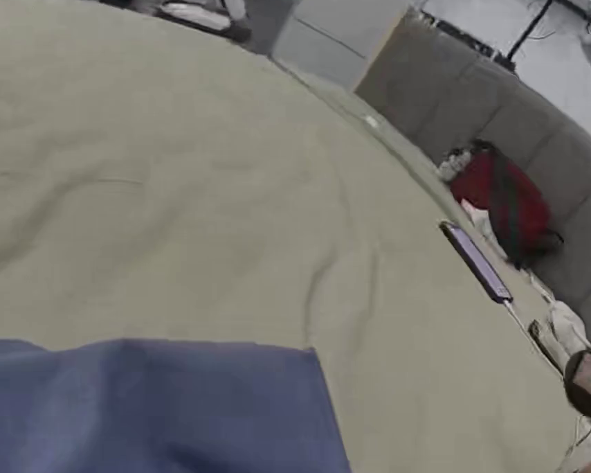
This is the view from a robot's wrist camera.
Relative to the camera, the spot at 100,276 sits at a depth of nineteen centimetres.
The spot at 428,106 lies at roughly one hundred eleven centimetres from the camera.
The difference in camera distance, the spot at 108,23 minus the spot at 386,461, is forty-three centimetres.
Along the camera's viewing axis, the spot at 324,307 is twenty-seven centimetres out.
